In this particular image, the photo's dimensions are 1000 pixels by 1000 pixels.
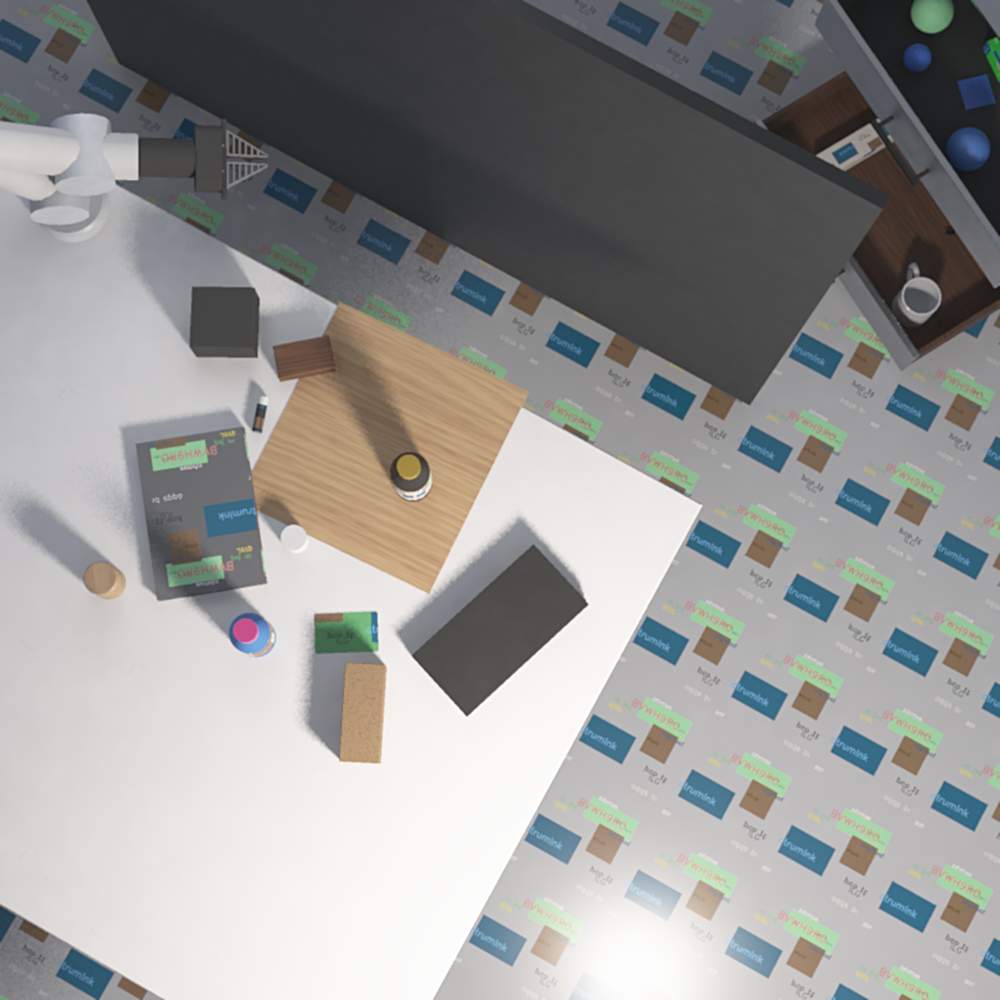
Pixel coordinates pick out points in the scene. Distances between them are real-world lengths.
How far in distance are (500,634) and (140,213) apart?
2.536 feet

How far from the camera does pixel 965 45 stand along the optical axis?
116.53 inches

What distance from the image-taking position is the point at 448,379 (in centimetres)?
254.3

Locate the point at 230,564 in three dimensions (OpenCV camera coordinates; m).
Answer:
(-0.362, 0.087, 2.487)

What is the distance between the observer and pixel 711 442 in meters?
3.336

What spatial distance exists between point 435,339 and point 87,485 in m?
0.991

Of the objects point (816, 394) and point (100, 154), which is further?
point (816, 394)

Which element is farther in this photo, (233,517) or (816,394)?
(816,394)

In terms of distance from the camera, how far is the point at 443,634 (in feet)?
8.071

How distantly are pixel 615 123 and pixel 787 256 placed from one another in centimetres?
31.4

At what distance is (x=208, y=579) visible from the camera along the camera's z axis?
2.484 metres

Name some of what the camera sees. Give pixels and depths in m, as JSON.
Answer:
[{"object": "battery", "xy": [260, 414], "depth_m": 2.521}, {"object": "bottle", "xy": [252, 635], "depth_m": 2.370}]

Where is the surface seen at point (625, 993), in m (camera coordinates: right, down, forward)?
(0.216, 0.848, 3.187)

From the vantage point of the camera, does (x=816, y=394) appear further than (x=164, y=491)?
Yes

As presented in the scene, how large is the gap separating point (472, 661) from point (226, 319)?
1.855 ft

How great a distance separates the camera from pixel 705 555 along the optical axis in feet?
10.841

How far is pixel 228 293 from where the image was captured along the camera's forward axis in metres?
2.498

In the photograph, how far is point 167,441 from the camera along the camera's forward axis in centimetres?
251.3
